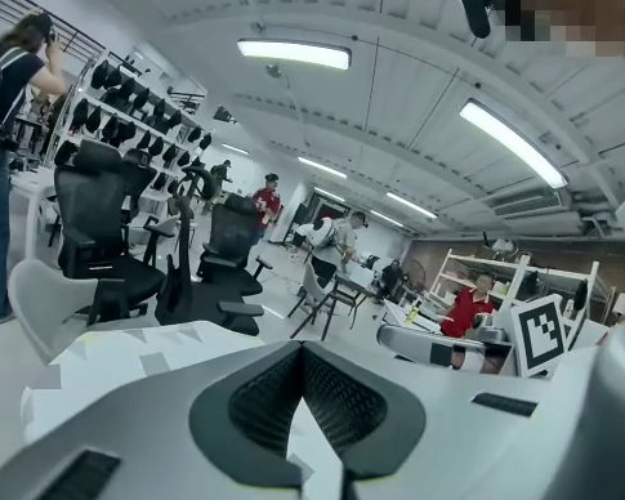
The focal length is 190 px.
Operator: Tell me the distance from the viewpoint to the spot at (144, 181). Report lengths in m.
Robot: 1.618 m.
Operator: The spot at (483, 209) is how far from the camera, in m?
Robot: 3.034 m.
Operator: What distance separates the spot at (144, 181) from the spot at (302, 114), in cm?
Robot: 260.1 cm.
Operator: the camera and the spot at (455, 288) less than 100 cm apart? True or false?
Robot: False.
